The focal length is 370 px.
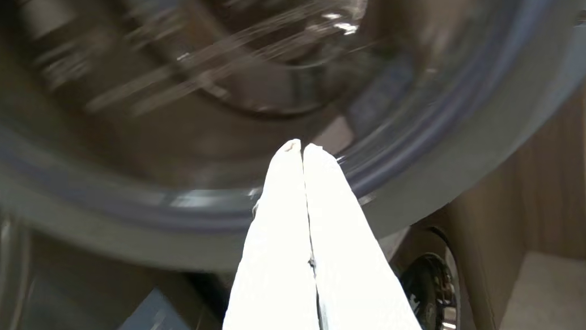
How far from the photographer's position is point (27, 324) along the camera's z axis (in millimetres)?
355

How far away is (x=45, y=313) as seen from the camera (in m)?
0.367

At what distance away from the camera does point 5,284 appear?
13.63 inches

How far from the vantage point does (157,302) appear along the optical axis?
18.62 inches

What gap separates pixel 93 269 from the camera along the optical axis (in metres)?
0.411

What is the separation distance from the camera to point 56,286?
37.9 centimetres

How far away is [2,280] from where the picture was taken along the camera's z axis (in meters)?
0.345

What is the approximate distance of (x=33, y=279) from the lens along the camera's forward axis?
363mm

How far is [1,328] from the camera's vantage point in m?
0.341
